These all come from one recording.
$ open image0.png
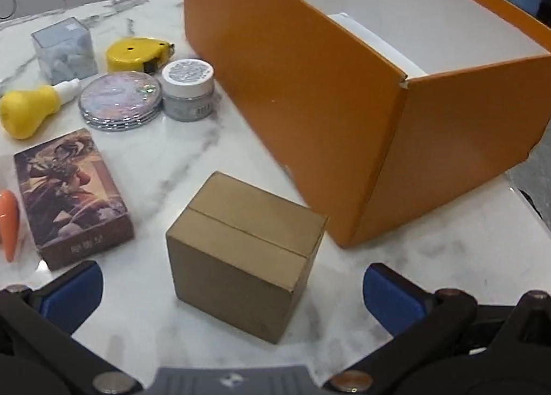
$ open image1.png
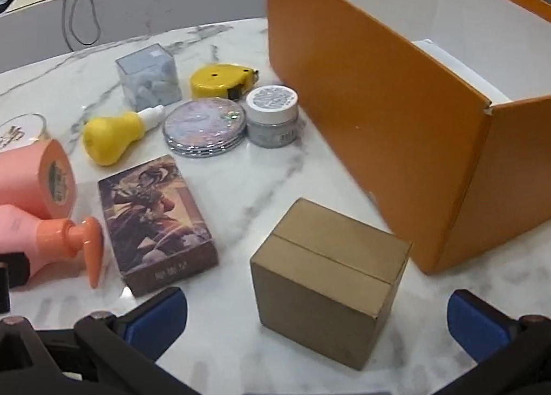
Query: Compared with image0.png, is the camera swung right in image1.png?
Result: No
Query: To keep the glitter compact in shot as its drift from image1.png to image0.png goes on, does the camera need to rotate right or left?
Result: Left
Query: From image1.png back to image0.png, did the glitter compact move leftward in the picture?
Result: Yes
